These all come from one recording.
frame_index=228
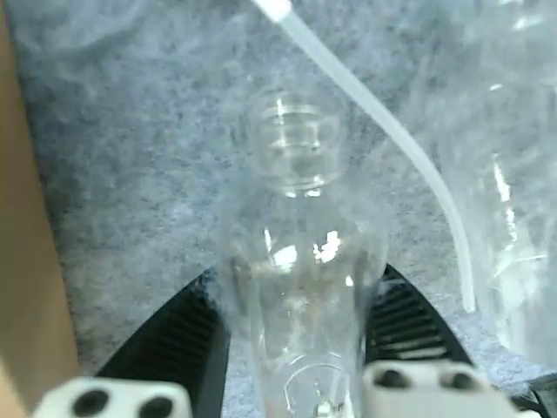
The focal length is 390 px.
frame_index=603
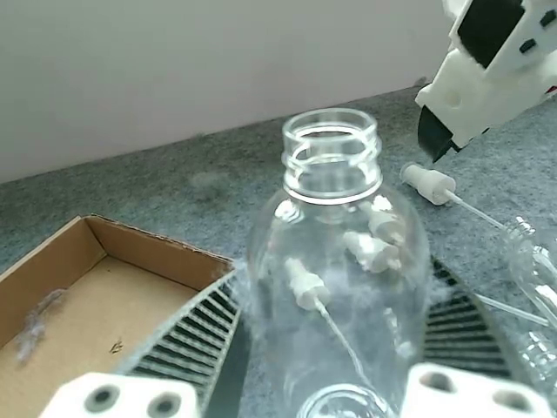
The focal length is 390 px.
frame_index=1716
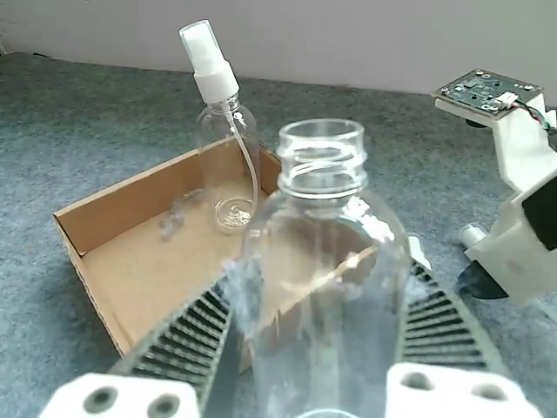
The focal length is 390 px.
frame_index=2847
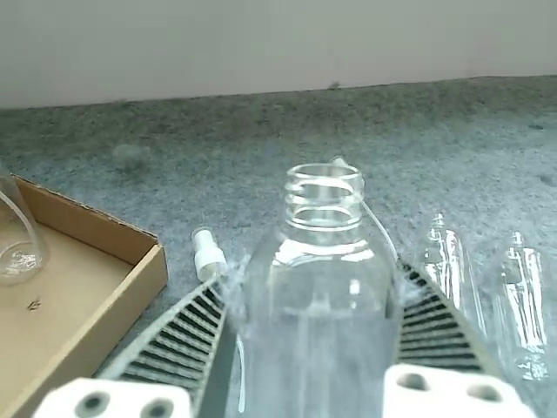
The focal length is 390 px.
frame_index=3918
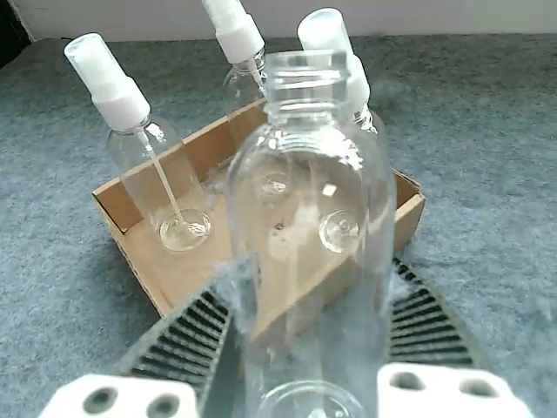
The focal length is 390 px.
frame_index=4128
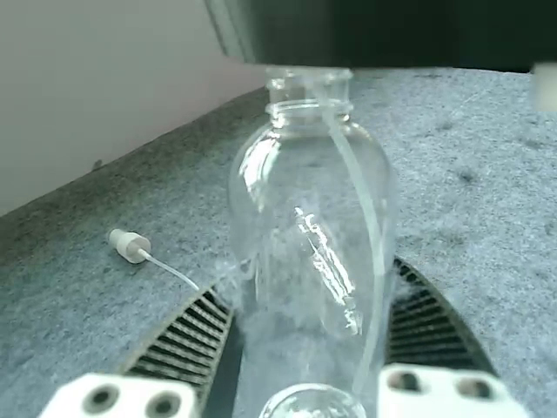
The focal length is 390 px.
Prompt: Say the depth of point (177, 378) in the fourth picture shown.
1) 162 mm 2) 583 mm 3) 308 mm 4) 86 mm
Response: 4)

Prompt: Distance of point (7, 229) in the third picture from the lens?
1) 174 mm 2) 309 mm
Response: 2)

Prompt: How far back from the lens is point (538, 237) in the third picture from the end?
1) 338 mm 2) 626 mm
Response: 1)

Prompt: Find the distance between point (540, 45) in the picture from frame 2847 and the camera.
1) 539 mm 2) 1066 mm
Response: 1)

